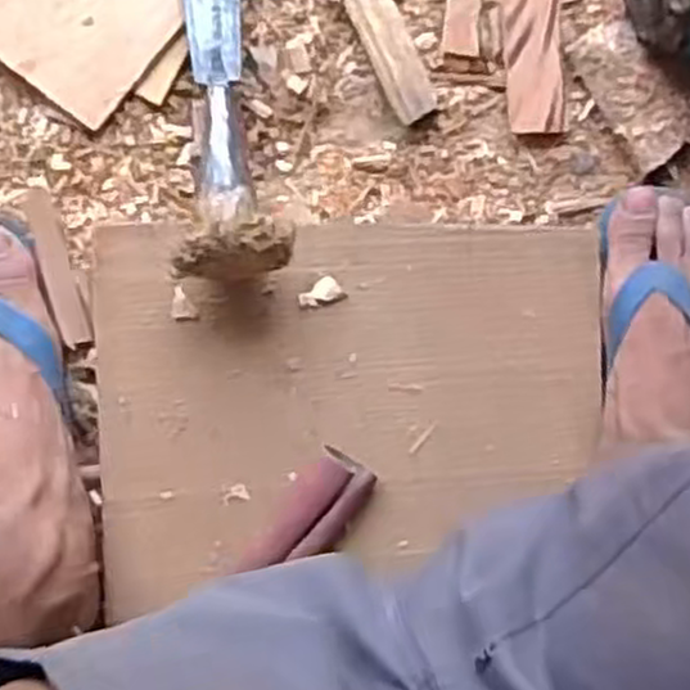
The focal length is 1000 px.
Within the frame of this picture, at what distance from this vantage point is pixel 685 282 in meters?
0.551

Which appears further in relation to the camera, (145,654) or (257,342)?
(257,342)

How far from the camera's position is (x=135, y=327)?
1.794ft

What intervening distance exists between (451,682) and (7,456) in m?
0.248

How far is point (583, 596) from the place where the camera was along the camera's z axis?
37.7 cm

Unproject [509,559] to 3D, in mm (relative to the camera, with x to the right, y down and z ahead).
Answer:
(67, 87, 405)

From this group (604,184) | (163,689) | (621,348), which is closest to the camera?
(163,689)

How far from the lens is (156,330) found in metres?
0.547

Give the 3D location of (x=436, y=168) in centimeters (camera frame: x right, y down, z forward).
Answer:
(5.4, -10.5, 59.1)

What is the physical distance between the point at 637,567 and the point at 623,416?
199 millimetres

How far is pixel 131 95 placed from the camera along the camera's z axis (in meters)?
0.574

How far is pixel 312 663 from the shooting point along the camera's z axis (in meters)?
0.402

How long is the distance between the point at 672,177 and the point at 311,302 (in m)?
0.235

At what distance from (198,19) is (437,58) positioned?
0.138 m

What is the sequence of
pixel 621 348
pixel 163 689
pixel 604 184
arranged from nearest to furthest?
pixel 163 689
pixel 621 348
pixel 604 184

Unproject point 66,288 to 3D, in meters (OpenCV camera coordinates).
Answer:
(-0.154, -0.032, 0.570)

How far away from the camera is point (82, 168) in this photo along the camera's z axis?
1.892 ft

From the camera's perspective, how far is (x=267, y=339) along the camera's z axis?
0.553 m

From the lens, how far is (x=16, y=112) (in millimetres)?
582

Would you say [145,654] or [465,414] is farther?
[465,414]

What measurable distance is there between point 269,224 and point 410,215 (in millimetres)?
123

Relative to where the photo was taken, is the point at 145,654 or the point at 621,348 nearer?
the point at 145,654

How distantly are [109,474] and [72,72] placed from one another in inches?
8.75
